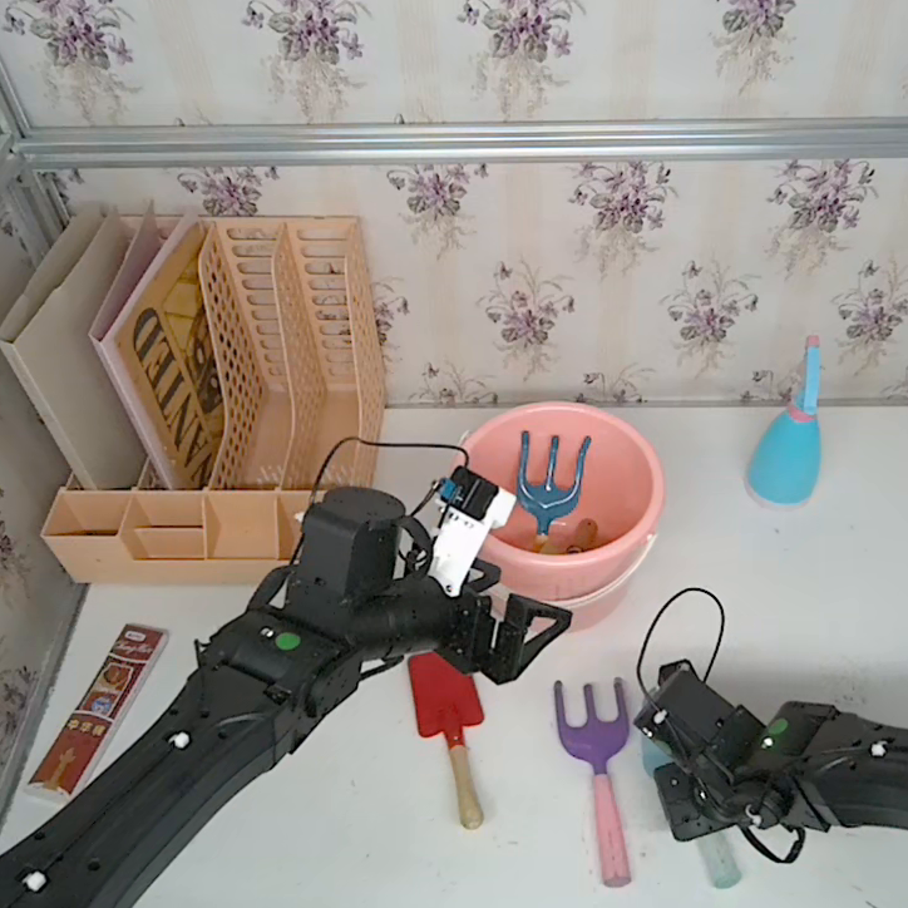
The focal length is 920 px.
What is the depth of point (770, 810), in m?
0.631
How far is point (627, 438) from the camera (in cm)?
96.2
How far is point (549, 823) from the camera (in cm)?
87.5
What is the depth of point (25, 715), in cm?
99.7
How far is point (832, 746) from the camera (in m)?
0.609
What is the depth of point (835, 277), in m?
1.139
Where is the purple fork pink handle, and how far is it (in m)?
(595, 741), 0.914 m
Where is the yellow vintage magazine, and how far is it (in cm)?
(167, 355), 97.0 cm
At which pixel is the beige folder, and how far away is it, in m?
(48, 339), 0.869 m
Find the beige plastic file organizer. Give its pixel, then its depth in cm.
(296, 301), 108.8 cm
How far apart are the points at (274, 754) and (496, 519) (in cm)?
23.8
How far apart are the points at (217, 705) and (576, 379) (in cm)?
79.8
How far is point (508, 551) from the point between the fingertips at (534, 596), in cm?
9.6
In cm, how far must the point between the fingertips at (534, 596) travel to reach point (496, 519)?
10.6
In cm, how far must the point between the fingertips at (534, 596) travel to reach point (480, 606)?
11.0
